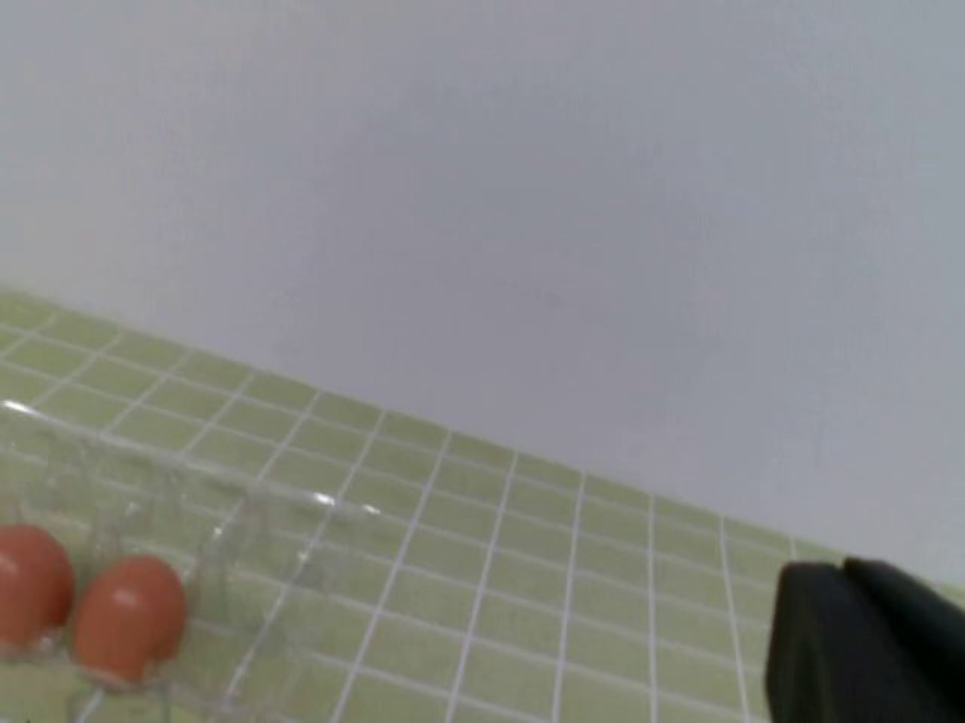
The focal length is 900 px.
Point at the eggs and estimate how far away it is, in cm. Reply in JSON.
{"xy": [128, 618], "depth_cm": 37.2}
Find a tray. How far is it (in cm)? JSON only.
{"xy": [288, 527], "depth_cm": 49.9}
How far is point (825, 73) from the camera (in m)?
0.483
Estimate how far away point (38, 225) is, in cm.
62.3
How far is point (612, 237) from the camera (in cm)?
54.5
